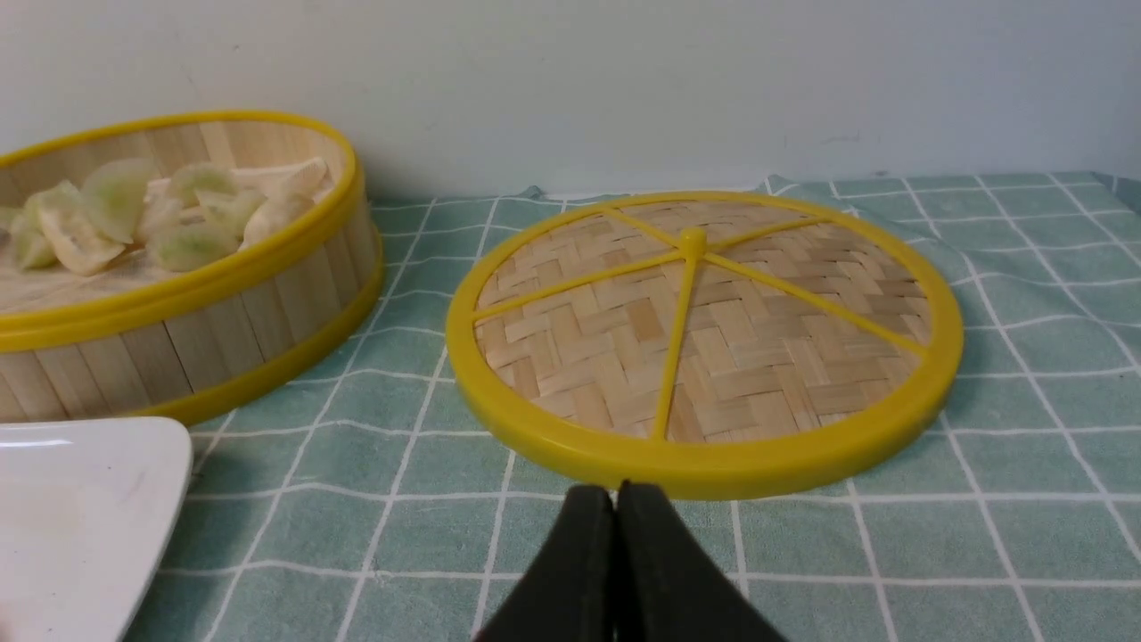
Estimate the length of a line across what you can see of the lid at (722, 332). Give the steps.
True size ≈ 24.4 cm
Edge pixels: (465, 392), (943, 282)
Apparent size = sqrt((943 - 465)^2 + (392 - 282)^2) = 490 px
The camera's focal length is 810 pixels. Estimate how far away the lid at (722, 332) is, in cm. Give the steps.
Depth = focal length * true size / apparent size = 810 * 24.4 / 490 = 40.3 cm
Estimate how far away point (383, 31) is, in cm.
52.2
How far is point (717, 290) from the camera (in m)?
0.391
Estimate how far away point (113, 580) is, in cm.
30.7
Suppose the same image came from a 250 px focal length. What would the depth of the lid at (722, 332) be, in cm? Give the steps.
Depth = focal length * true size / apparent size = 250 * 24.4 / 490 = 12.4 cm
